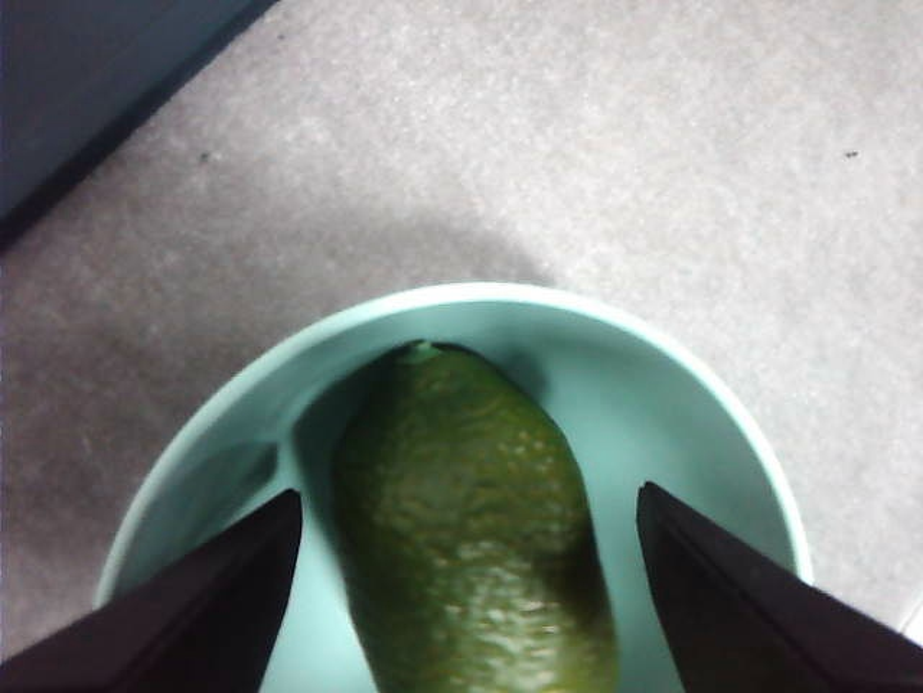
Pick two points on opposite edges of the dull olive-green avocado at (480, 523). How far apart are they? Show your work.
Real size ~ 4.5 cm
Edges: (341, 549), (586, 504)
Apparent size = sqrt((586 - 341)**2 + (549 - 504)**2) = 249 px
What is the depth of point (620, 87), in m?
0.18
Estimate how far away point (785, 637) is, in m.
0.07
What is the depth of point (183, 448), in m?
0.10
